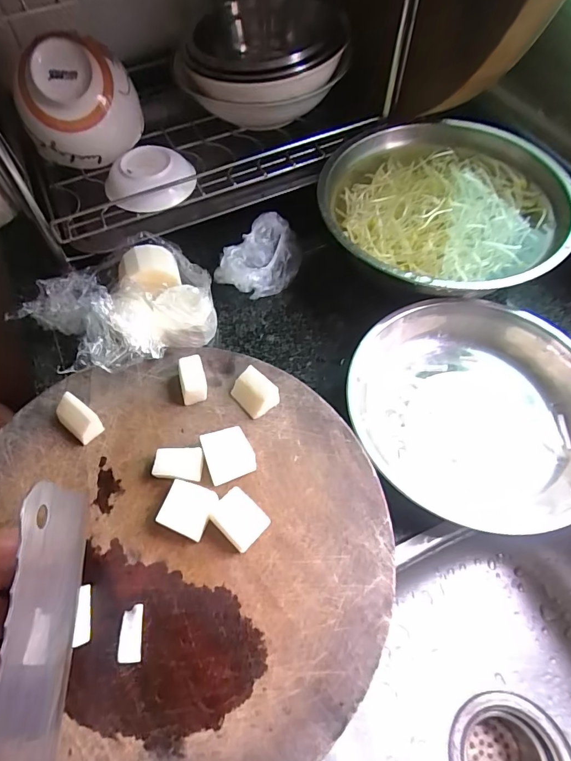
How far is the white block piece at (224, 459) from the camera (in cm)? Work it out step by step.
Edge pixels: (221, 429), (236, 479)
True size ≈ 3.8 cm
Size in the image = √((236 - 221)² + (479 - 429)²) = 52 px
Focal length ≈ 420 px
Depth = focal length · true size / size in the image = 420 · 3.8 / 52 = 30.7 cm
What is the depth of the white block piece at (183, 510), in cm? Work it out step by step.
Edge pixels: (199, 484), (176, 533)
True size ≈ 3.7 cm
Size in the image = √((199 - 176)² + (533 - 484)²) = 54 px
Depth = focal length · true size / size in the image = 420 · 3.7 / 54 = 28.8 cm
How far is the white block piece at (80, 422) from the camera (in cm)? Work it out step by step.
Edge pixels: (60, 400), (98, 436)
True size ≈ 4.0 cm
Size in the image = √((98 - 60)² + (436 - 400)²) = 52 px
Depth = focal length · true size / size in the image = 420 · 4.0 / 52 = 32.3 cm
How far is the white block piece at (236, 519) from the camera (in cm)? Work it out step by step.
Edge pixels: (219, 499), (257, 539)
True size ≈ 3.8 cm
Size in the image = √((257 - 219)² + (539 - 499)²) = 55 px
Depth = focal length · true size / size in the image = 420 · 3.8 / 55 = 29.0 cm
